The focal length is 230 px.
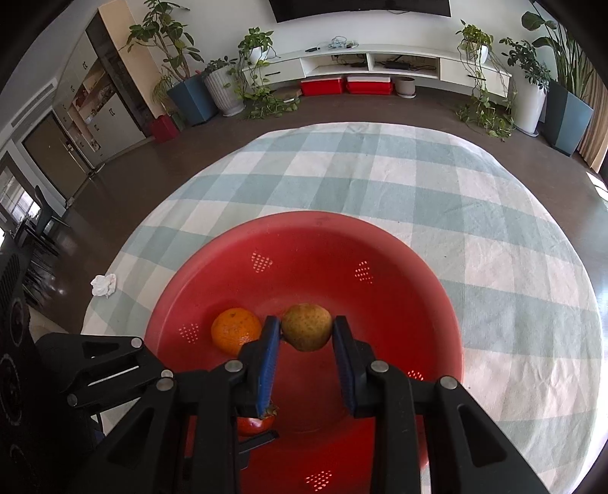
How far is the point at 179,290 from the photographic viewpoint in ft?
0.497

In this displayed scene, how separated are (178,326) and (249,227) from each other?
0.297 feet

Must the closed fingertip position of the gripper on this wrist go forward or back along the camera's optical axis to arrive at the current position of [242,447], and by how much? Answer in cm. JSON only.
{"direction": "back", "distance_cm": 4.2}

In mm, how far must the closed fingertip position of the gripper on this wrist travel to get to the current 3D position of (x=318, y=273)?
55

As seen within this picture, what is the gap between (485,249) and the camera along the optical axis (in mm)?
167

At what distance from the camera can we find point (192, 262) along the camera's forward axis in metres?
0.160

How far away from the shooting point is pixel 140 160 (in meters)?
2.064

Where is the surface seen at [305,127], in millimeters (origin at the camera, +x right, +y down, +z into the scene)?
(1, -230, 345)

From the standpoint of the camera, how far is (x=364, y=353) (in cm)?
9.3

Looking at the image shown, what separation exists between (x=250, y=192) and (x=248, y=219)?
0.151 ft

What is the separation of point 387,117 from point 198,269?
1504 millimetres

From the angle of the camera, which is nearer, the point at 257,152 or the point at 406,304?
the point at 406,304

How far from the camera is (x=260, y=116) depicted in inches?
62.13

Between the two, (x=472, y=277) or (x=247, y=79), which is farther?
(x=247, y=79)

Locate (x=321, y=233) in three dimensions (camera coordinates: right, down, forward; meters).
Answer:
(0.011, -0.020, 0.155)

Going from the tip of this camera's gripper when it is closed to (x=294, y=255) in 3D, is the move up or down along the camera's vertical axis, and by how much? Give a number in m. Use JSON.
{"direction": "up", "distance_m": 0.043}

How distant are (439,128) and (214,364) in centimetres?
151.5

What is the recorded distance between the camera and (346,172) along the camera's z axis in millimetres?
257

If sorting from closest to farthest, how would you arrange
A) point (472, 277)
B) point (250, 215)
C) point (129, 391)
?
1. point (129, 391)
2. point (472, 277)
3. point (250, 215)

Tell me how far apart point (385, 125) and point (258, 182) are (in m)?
0.211

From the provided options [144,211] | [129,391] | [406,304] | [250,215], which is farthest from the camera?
[144,211]

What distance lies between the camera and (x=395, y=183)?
0.758 feet

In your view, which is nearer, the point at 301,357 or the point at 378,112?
the point at 301,357

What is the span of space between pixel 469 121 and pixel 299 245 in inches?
66.22

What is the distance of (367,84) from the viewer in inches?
52.63

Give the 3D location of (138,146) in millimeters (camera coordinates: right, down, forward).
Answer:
(-2528, -1784, 2524)

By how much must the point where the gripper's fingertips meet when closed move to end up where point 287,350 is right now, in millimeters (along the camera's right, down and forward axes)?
(-14, 29, 38)
